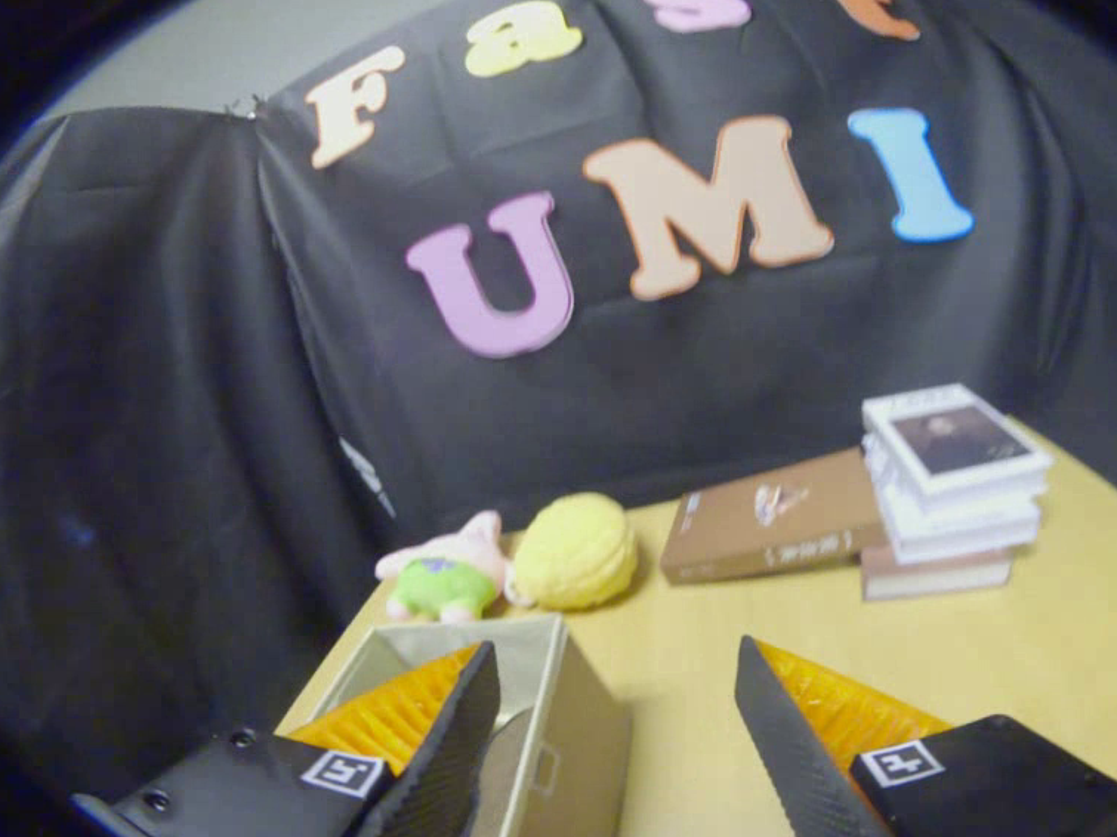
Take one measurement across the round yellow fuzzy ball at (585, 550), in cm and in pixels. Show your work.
True span ≈ 14.7 cm
Edge pixels: (517, 550), (636, 550)
Span in the image = 636 − 517 = 119 px
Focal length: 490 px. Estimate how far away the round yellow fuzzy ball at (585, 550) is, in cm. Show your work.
Depth = focal length × true span / span in the image = 490 × 14.7 / 119 = 60.5 cm
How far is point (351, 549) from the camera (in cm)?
91.3
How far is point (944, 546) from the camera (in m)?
0.42
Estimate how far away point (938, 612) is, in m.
0.41
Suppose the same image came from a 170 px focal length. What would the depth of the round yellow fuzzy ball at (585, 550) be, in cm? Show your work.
Depth = focal length × true span / span in the image = 170 × 14.7 / 119 = 21.0 cm
